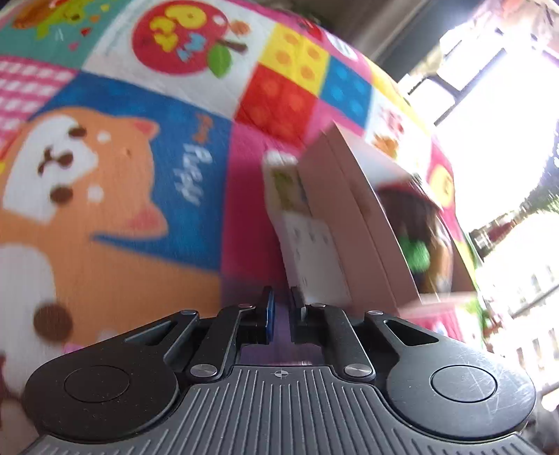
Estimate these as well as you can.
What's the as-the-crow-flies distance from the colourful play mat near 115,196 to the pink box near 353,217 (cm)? around 17.6 cm
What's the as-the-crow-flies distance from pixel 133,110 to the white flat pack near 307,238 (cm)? around 19.6 cm
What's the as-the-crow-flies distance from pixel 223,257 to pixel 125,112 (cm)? around 16.2 cm
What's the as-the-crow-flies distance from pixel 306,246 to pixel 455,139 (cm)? around 270.3 cm
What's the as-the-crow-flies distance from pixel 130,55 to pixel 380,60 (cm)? around 72.2 cm
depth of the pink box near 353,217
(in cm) around 20.5 cm
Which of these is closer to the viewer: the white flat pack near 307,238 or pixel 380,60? the white flat pack near 307,238
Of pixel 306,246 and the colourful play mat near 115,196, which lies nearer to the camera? the colourful play mat near 115,196
